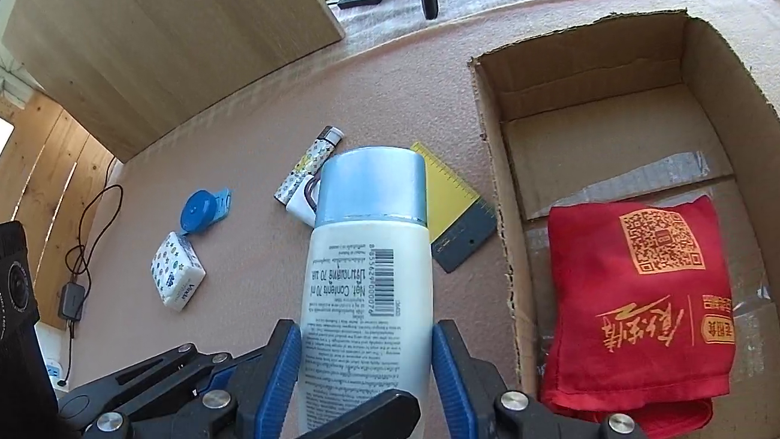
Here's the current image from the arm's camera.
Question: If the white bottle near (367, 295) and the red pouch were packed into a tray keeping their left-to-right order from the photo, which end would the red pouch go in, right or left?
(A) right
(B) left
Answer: A

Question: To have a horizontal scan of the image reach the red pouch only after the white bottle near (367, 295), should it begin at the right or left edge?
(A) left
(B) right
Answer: A

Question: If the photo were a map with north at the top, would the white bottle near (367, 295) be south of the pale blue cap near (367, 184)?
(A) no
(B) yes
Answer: B

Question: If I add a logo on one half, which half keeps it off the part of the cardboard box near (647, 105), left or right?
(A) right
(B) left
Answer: B

